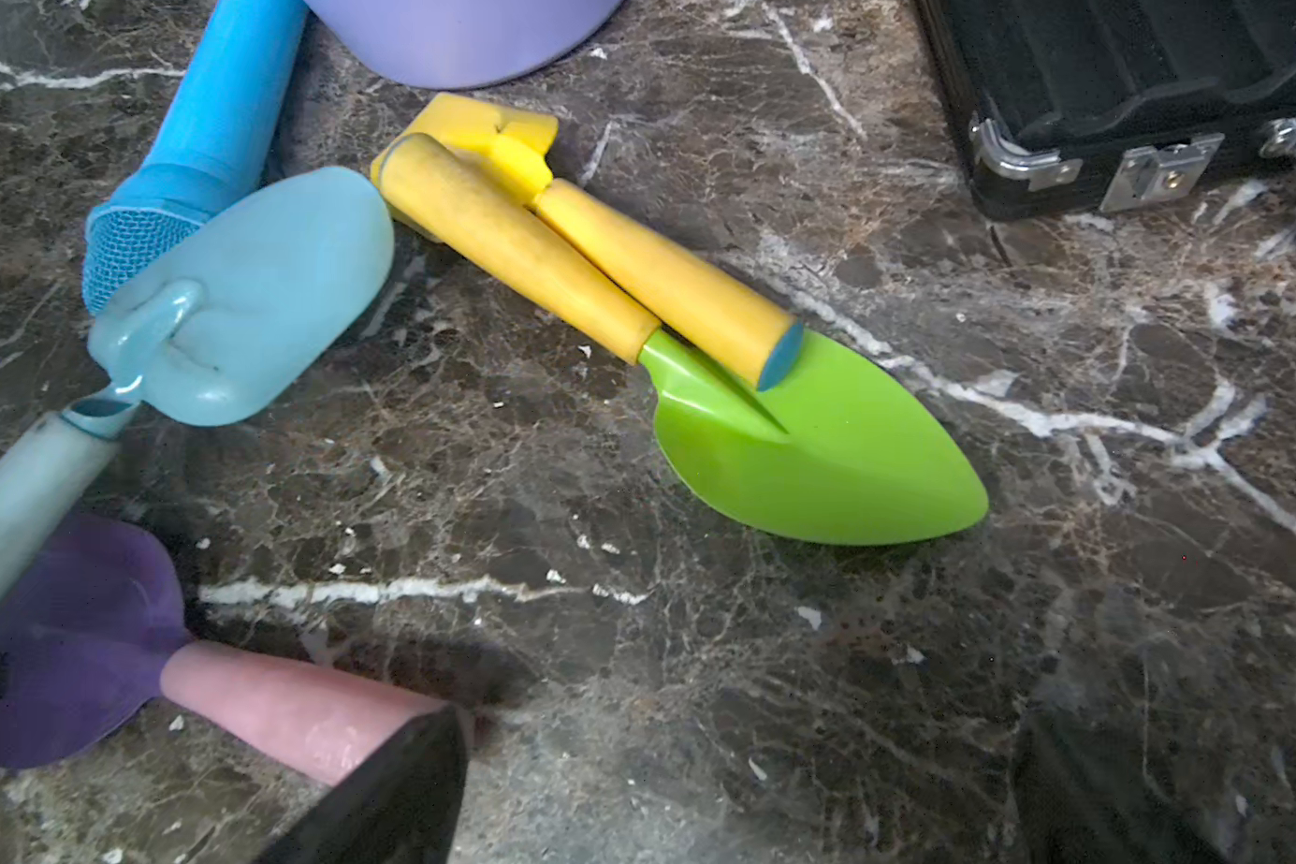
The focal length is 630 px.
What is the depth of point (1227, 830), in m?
0.154
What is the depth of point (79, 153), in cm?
31.0
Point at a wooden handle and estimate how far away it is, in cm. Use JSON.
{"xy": [430, 183], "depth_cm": 21.8}
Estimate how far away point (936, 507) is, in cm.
17.9
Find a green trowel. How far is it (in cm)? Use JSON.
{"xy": [823, 460], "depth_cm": 19.3}
